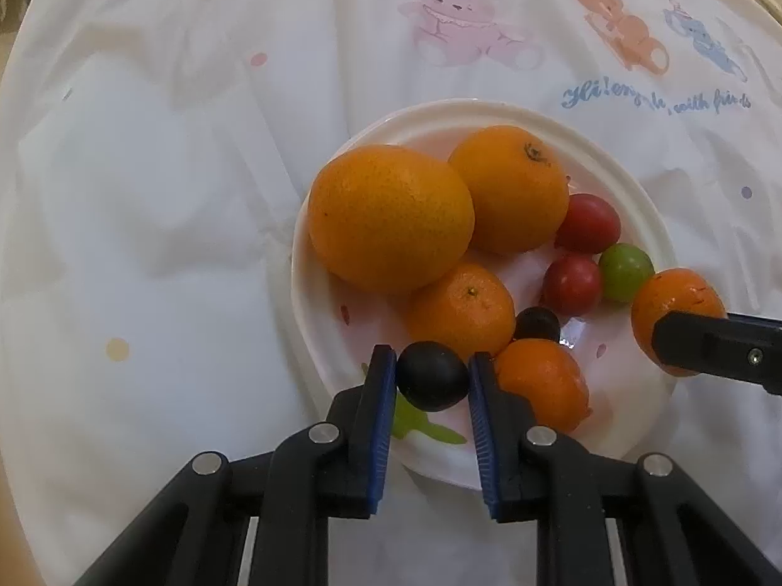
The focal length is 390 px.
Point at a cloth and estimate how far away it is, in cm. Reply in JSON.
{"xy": [194, 62], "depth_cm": 18.4}
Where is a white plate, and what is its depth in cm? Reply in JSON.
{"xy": [628, 386], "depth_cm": 16.5}
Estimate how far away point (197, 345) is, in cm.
13.3
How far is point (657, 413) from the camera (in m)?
0.148
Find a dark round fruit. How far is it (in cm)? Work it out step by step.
Location: (432, 377)
Edge pixels: (432, 341), (432, 411)
Apparent span = 411 - 341 = 70 px
Real span ≈ 2.2 cm
Distance = focal length × real span / apparent span = 390 × 2.2 / 70 = 12.3 cm
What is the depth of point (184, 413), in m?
0.119
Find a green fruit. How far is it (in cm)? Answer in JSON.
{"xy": [624, 267], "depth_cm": 17.5}
